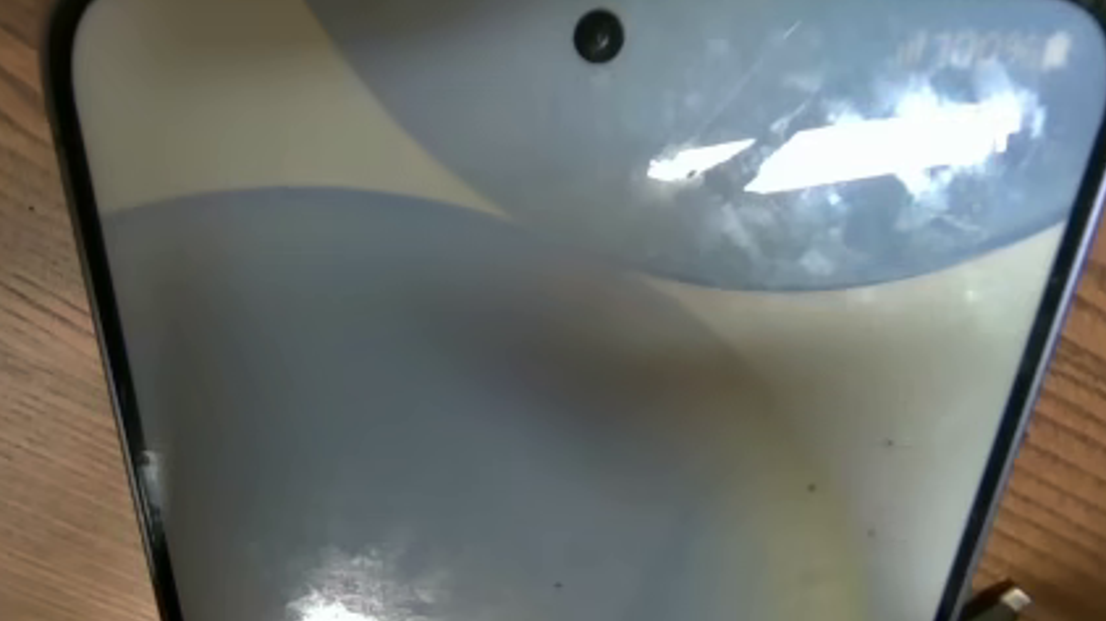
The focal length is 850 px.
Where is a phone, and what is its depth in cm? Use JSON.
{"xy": [583, 242], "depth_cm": 6.3}
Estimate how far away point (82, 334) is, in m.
0.211
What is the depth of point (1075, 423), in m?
0.246
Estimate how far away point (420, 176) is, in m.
0.061
